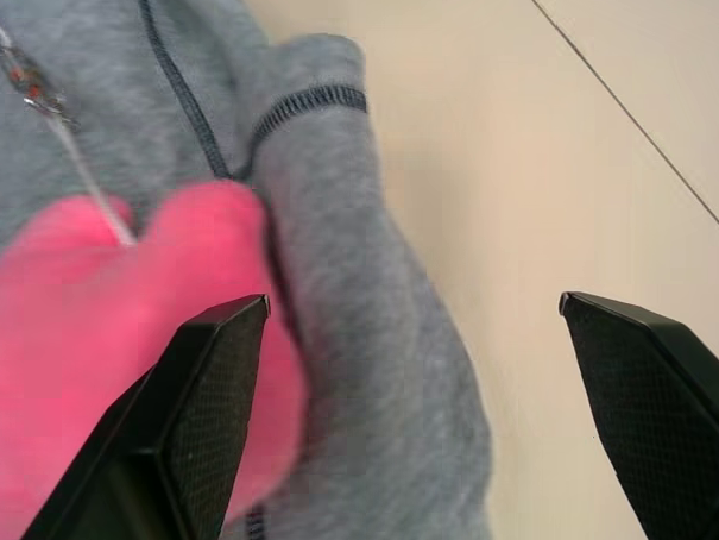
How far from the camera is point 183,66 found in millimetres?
165

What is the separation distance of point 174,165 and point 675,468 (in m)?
0.154

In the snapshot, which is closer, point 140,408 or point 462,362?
point 140,408

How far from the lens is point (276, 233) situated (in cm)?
12.5

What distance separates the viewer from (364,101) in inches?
5.41

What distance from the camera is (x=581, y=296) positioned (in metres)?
0.097

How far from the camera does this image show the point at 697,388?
0.062 m

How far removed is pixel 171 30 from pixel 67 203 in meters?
0.078

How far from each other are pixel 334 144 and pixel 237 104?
5.1 cm

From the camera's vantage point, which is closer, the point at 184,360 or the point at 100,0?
the point at 184,360

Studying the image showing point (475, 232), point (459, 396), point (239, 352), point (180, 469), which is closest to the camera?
point (180, 469)

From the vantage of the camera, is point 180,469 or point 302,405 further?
point 302,405

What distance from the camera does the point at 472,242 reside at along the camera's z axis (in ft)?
0.588

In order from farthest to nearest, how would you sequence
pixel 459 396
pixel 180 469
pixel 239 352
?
pixel 459 396
pixel 239 352
pixel 180 469

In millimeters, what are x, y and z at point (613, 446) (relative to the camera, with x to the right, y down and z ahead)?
(45, 31, 82)

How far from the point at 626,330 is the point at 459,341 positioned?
2.22 inches

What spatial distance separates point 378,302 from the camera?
0.115m

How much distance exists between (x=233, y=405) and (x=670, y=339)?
0.071 metres

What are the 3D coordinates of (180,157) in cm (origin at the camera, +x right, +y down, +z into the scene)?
(-6.1, -3.8, 15.8)

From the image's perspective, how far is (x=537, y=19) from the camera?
0.225 metres

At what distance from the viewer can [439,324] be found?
12.8cm

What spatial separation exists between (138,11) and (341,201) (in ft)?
0.384

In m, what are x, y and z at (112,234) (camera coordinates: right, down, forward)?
(-0.071, -0.010, 0.133)
